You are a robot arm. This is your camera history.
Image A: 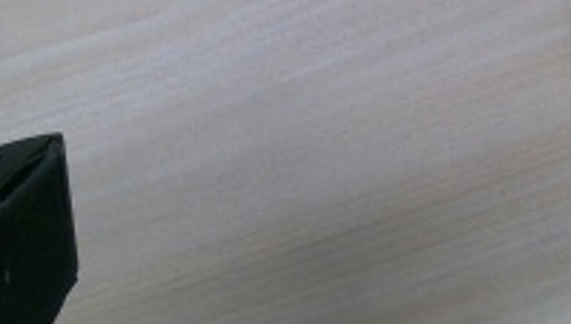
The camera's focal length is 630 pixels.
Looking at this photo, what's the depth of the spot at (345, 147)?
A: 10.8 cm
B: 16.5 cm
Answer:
B
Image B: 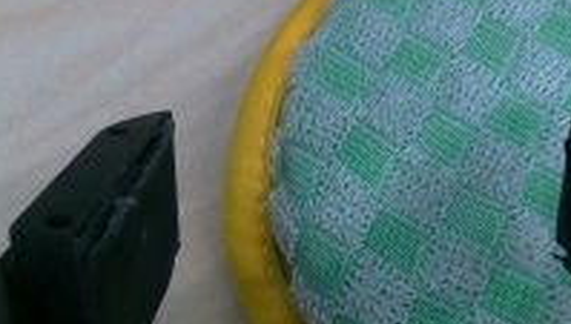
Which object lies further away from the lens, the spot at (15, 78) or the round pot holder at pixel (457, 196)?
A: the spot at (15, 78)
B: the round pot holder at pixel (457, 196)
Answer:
A
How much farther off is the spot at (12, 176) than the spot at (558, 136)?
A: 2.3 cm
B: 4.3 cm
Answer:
A
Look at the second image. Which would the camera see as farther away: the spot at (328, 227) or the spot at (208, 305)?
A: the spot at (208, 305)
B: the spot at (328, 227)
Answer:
A
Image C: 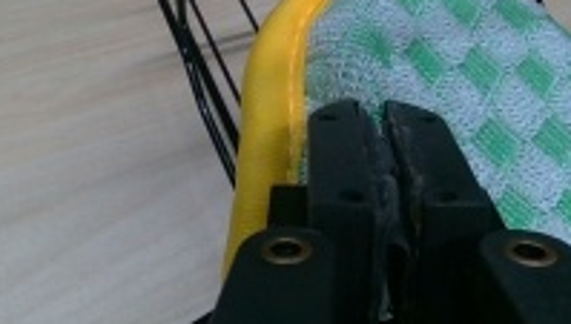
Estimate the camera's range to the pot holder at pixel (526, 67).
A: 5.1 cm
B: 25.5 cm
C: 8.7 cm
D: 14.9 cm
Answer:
D
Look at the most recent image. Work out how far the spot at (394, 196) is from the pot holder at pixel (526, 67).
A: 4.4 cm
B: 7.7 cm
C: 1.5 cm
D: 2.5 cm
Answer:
B
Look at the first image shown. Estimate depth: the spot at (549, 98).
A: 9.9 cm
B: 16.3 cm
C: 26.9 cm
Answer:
B
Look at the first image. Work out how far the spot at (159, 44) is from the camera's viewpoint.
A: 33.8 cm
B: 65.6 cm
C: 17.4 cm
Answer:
C
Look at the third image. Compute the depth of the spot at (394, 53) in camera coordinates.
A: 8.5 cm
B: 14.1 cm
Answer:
B
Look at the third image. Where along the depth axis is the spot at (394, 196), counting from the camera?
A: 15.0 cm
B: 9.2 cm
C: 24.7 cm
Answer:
B
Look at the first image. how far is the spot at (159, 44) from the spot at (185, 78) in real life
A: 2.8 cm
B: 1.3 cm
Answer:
B
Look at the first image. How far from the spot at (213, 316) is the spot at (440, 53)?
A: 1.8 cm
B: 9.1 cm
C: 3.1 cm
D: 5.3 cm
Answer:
B
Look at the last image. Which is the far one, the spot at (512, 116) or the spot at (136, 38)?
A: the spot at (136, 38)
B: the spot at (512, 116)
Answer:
A
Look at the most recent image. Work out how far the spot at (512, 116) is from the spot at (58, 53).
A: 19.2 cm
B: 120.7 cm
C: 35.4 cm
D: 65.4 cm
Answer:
A
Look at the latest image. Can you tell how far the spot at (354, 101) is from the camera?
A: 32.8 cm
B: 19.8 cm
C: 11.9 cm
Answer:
C
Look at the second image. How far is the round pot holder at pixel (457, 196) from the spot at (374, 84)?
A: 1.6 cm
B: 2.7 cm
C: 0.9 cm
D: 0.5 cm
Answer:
B
